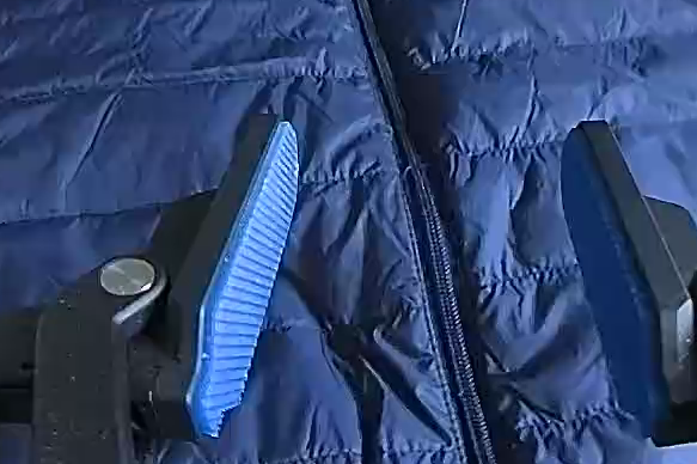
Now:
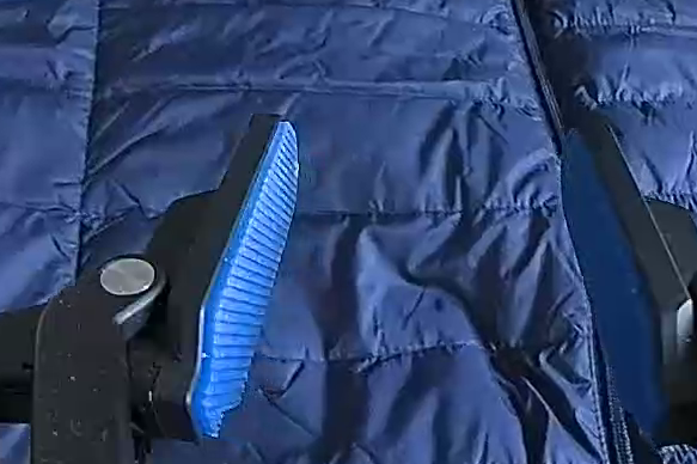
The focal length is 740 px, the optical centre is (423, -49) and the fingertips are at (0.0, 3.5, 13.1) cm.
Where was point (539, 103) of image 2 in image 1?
[370, 71]
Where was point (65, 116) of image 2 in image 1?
out of view
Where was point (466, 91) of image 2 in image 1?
[286, 68]
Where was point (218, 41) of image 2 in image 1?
[45, 52]
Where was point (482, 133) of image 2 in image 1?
[300, 107]
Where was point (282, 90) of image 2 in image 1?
[102, 90]
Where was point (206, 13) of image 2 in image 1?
[36, 27]
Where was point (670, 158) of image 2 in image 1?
[507, 110]
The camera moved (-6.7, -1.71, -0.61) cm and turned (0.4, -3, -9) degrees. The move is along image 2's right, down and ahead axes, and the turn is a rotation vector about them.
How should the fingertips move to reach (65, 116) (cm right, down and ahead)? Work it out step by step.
In image 1: out of view, so can't triangulate
Depth by eye ≈ 26.7 cm
Right of the camera ≈ -14.4 cm
Down from the camera ≈ 6.6 cm
From the fingertips = (right, down, depth) - fingertips = (-14.4, 6.6, 26.7) - (0.0, 3.5, 13.1) = (-14.4, 3.1, 13.6) cm
Would the fingertips close on that exact spot? no
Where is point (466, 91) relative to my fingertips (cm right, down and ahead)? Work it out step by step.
In image 1: (286, 68)
Lens distortion: small
With the camera's turn undone = (286, 68) rotated by (-0.4, 3, 9) degrees = (309, 53)
Disparity in x = 309 - 466 = -157 px
Pixels from centre = 309 - 423 = -114 px
Depth = (focal length × move right - pixels from centre × move ahead) / disparity = (740 × (-6.7) - (-114) × (-0.61)) / (-157) = (-4958 - 69.54) / (-157) = -5027.54 / (-157) = 32.0 cm
Right of the camera = (x - centre x) × depth / focal length = (466 - 423) × 32.0 / 740 = 1.9 cm
Down from the camera = (y - centre y) × depth / focal length = (91 - (-49)) × 32.0 / 740 = 6.1 cm
From the fingertips = (right, down, depth) - fingertips = (1.9, 6.1, 32.0) - (0.0, 3.5, 13.1) = (1.9, 2.6, 18.9) cm
Would the fingertips close on that exact spot? no
